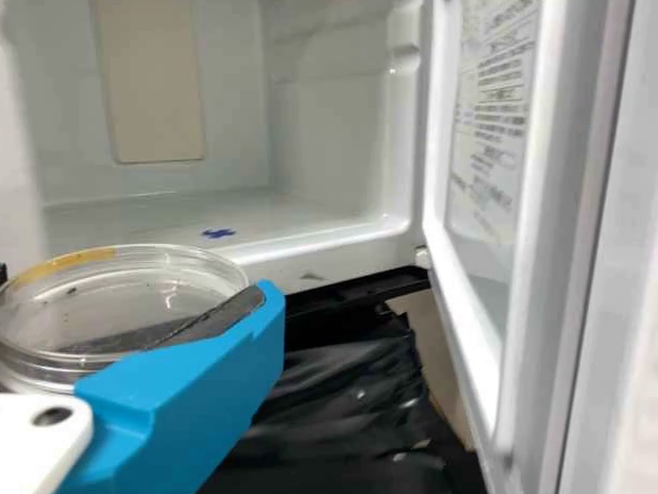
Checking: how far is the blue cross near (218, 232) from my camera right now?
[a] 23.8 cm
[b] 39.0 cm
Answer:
b
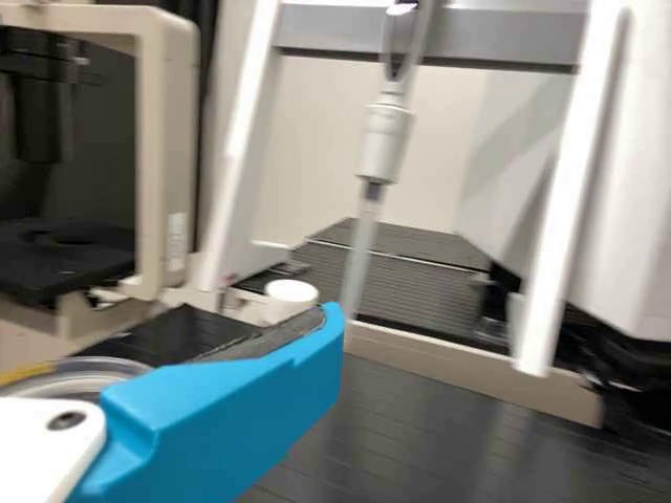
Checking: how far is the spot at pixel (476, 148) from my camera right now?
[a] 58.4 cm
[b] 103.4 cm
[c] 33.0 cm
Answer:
a
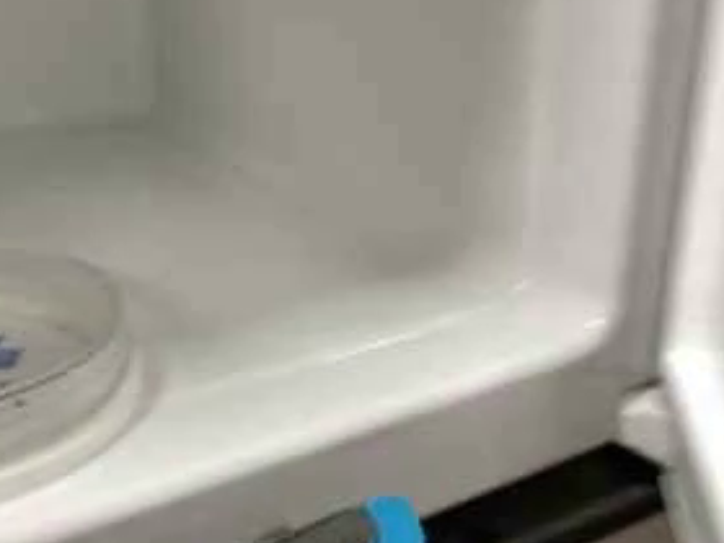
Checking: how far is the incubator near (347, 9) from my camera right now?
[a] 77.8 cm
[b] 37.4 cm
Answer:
b
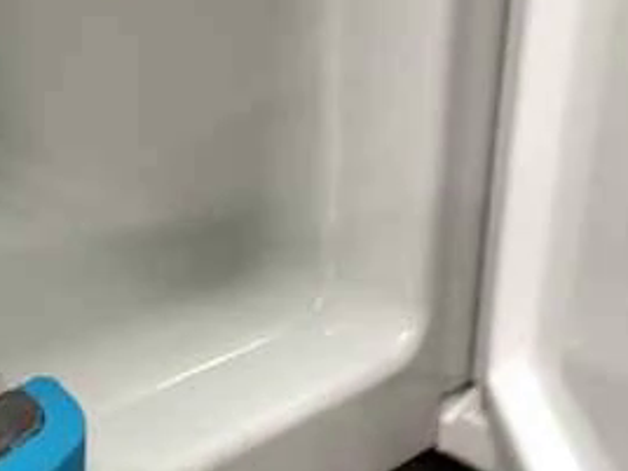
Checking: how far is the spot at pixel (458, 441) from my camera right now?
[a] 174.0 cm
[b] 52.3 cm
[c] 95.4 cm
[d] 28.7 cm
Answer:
d
